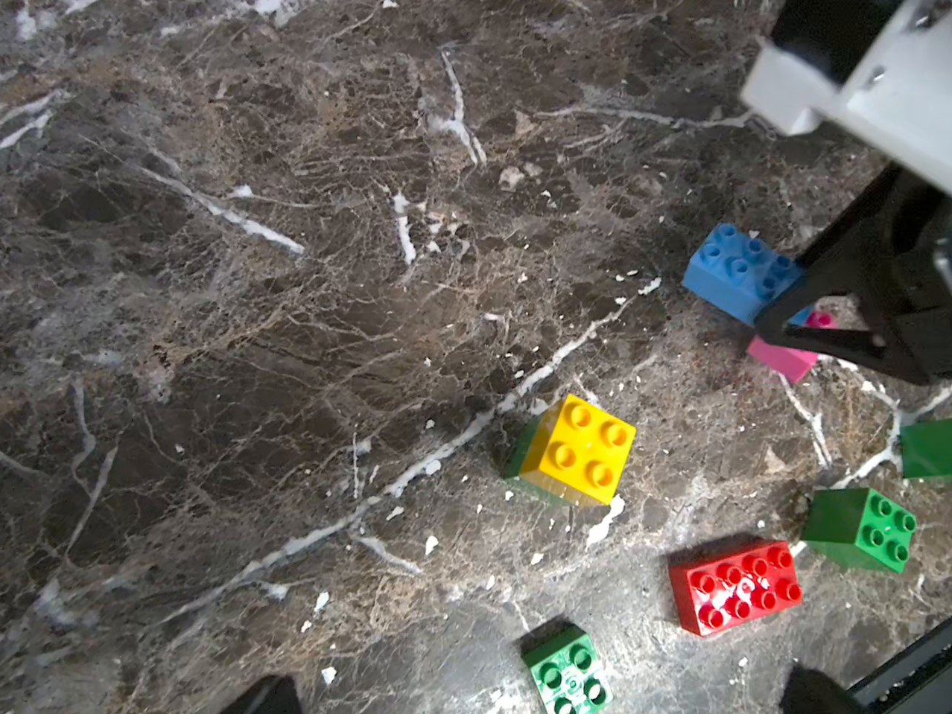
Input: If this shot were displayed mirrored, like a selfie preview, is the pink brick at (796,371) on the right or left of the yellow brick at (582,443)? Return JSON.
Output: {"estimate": "left"}
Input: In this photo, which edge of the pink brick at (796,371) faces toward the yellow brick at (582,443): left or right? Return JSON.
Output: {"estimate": "left"}
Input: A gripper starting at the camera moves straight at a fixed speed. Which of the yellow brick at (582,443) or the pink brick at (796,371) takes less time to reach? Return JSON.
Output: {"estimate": "the yellow brick"}
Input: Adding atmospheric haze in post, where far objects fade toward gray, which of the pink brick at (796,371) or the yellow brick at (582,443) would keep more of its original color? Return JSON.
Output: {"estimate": "the yellow brick"}
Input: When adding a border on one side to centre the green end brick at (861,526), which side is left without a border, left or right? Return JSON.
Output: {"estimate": "left"}
